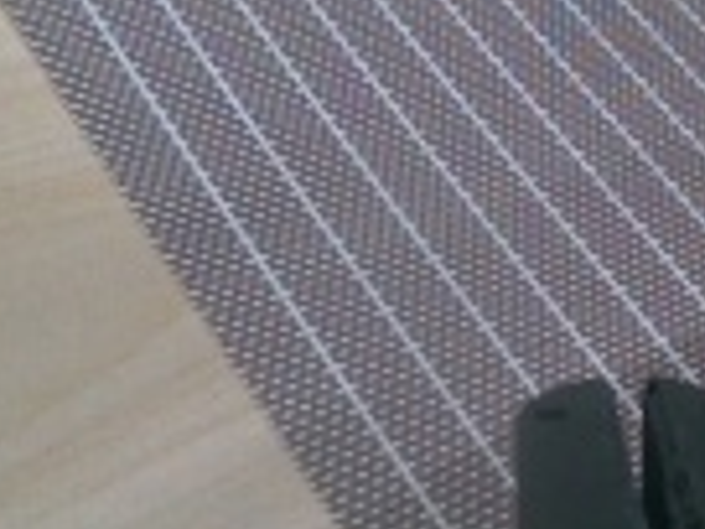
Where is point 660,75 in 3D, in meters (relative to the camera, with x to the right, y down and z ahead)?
(0.062, -0.038, 0.226)

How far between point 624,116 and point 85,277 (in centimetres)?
10.5

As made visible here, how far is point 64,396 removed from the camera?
16.1 cm

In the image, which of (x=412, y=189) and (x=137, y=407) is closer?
(x=137, y=407)

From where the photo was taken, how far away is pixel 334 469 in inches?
6.27

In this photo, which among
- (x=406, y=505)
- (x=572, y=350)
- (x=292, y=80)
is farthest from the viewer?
(x=292, y=80)

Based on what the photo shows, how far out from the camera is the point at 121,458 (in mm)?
157

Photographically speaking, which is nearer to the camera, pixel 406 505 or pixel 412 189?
pixel 406 505

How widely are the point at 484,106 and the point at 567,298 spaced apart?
0.045 metres

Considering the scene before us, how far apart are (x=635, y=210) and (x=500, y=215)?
26mm

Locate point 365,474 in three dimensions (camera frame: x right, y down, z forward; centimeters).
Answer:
(0.2, 3.0, 15.9)

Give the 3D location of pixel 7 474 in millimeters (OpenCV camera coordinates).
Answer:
(-45, 28, 153)

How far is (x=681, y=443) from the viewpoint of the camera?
9.0 cm

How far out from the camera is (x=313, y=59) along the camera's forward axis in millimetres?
213

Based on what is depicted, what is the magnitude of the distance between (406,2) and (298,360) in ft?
0.291

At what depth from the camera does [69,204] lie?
0.601 ft

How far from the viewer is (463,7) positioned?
9.01 inches

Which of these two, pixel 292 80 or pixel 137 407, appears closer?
pixel 137 407

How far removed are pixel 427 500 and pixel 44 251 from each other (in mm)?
68

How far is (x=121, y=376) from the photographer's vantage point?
0.541ft

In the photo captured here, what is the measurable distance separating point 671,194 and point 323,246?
2.64 inches

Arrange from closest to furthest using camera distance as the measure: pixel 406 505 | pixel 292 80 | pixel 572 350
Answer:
pixel 406 505 → pixel 572 350 → pixel 292 80

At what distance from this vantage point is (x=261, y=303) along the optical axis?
17.6 cm
